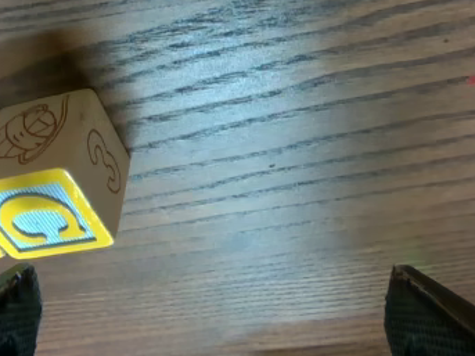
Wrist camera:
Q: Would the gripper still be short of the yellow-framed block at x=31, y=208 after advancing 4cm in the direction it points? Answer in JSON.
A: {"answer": false}
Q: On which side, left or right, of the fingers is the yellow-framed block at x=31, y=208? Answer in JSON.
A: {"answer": "left"}
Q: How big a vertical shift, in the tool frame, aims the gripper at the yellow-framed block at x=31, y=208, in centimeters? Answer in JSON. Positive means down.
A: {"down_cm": -0.9}
